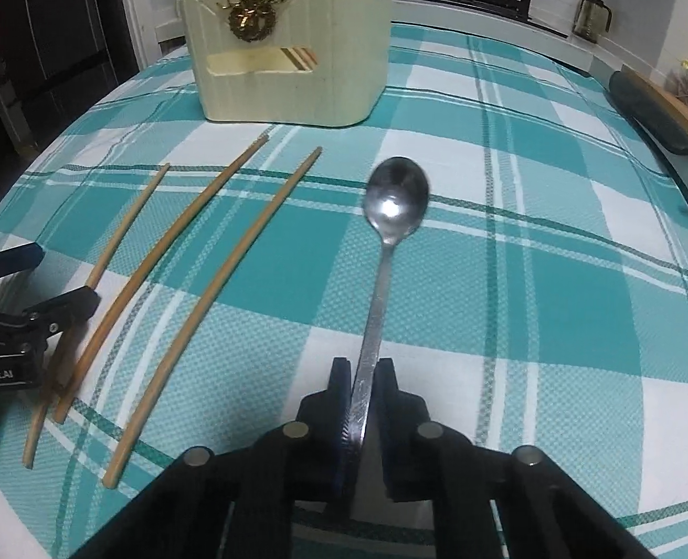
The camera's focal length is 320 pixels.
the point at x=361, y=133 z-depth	22.6 cm
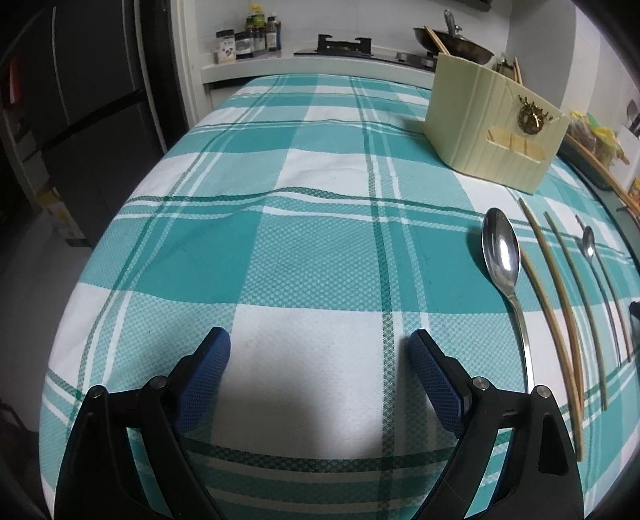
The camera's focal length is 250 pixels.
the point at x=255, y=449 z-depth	8.3 cm
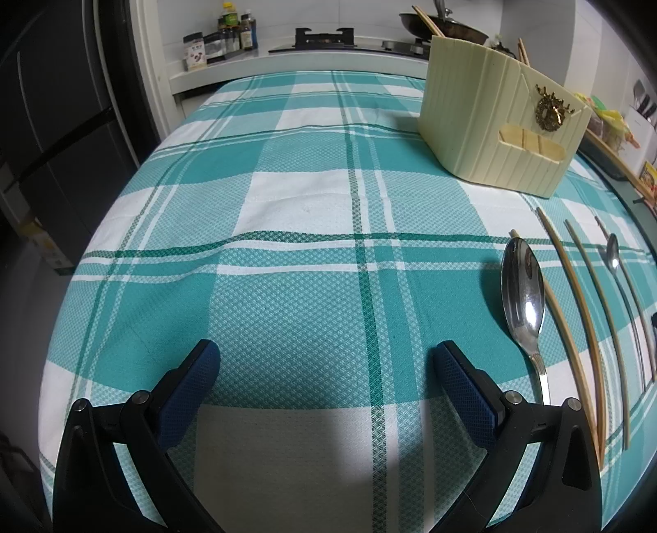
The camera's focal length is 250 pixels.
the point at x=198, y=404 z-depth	8.1 cm
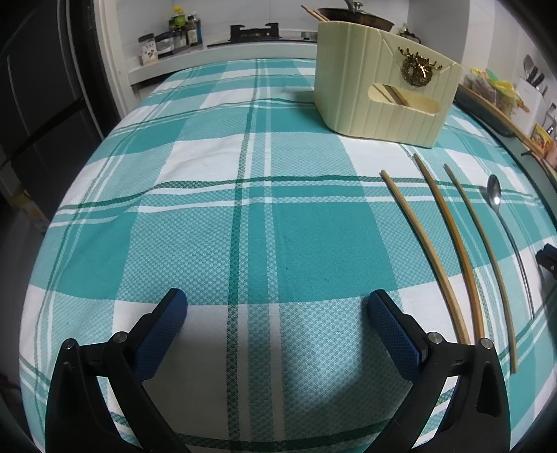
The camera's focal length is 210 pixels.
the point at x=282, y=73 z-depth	36.6 cm
